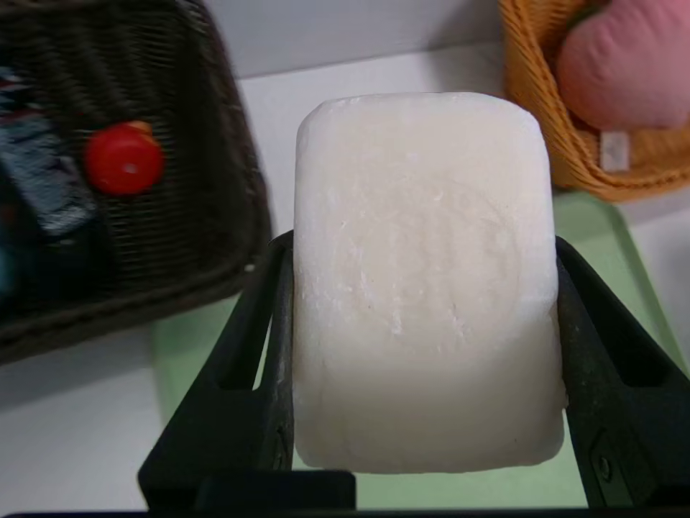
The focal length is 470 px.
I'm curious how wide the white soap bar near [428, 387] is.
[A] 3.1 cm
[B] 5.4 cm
B
